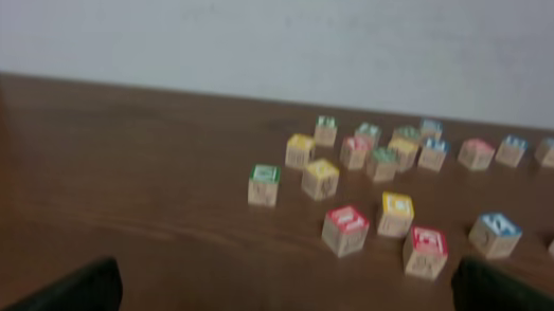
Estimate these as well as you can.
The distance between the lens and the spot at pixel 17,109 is 52.2 centimeters.
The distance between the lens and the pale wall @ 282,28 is 55.6 centimeters.
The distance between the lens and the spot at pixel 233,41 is 57.4 centimeters.
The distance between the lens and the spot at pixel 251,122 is 54.3 centimeters.
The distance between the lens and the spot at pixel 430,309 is 27.5 centimeters.
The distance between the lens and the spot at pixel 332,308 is 27.0 centimeters.
